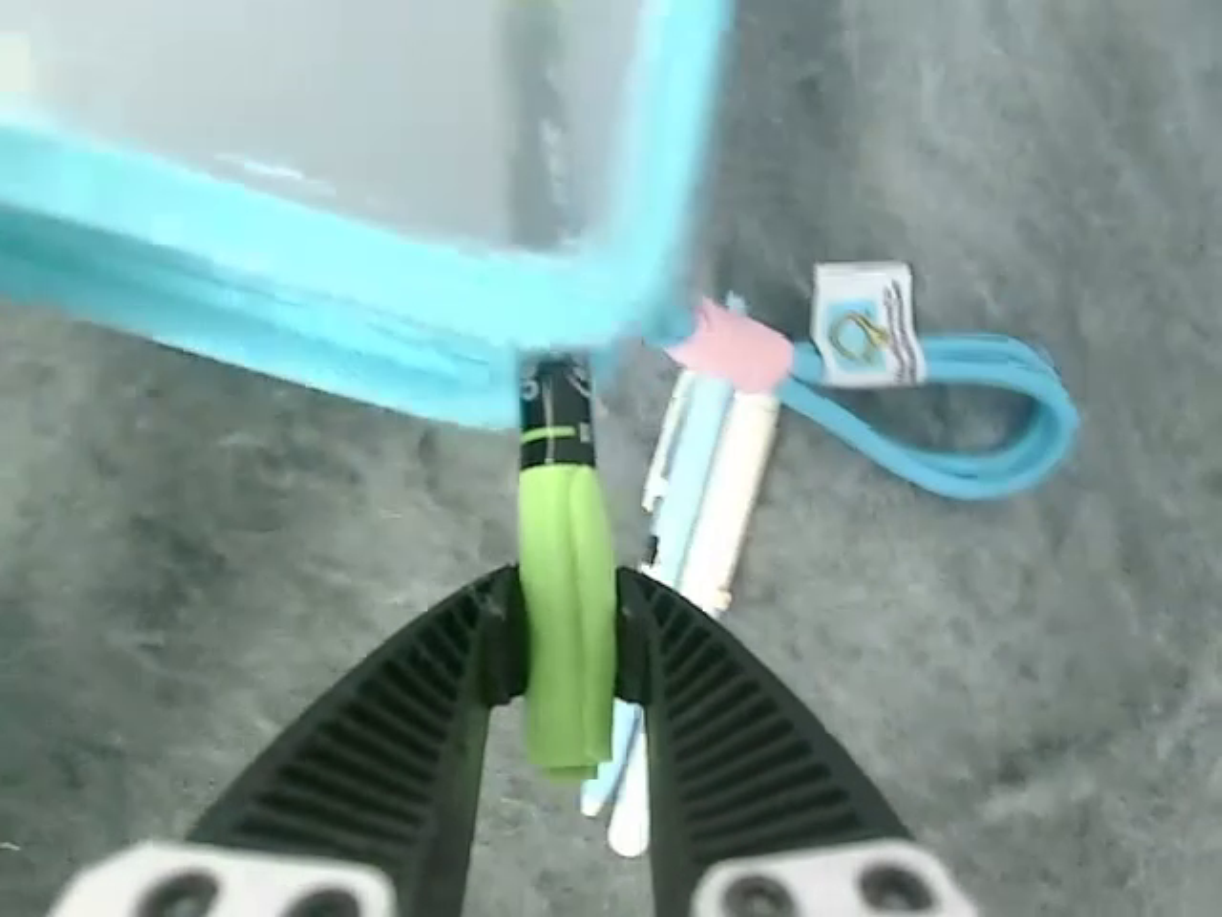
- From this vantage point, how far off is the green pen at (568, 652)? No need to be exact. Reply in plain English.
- The green pen at (568, 652) lies at roughly 13 cm from the camera.
